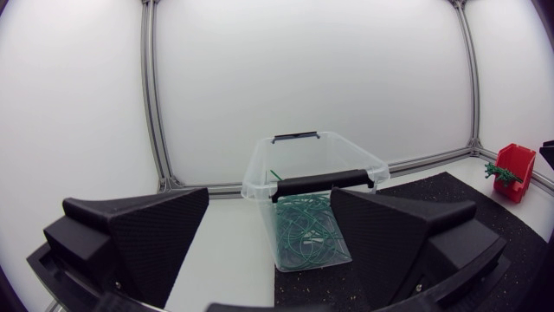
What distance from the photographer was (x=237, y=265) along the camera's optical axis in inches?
11.96

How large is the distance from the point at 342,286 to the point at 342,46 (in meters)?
0.610

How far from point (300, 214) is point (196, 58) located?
0.542m

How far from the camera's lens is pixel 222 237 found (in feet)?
1.287

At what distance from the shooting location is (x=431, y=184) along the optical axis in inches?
17.01

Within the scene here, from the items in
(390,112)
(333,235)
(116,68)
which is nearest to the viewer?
(333,235)

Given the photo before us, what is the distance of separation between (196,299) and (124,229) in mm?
297

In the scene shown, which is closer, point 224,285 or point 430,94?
point 224,285

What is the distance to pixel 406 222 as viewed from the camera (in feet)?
0.148

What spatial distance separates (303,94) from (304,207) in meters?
0.410

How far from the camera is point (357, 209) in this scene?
0.077m

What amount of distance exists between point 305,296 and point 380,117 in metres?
0.566

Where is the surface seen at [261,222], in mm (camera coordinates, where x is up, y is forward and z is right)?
(-196, 447, -17)

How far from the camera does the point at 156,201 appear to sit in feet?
0.204

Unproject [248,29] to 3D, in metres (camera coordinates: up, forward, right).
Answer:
(0.341, 0.525, -0.064)

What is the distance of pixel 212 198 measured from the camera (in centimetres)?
58.4

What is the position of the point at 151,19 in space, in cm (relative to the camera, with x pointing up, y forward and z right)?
(41.4, 48.5, -39.9)

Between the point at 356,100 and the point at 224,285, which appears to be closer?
the point at 224,285

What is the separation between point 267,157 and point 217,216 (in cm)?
20.8

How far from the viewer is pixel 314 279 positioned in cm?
24.7

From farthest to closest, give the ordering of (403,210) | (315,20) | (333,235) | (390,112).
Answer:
(390,112)
(315,20)
(333,235)
(403,210)

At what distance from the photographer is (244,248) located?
35.4cm

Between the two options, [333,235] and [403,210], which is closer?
[403,210]
